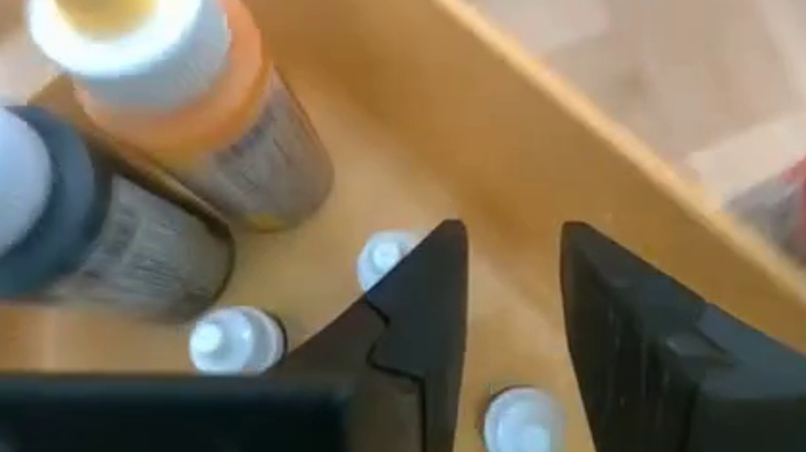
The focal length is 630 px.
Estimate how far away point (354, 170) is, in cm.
19.0
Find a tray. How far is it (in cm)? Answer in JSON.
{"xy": [464, 139], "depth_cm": 15.4}
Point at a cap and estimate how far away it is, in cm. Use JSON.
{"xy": [524, 420], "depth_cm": 15.0}
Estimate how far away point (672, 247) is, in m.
0.121
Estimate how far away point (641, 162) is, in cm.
11.0
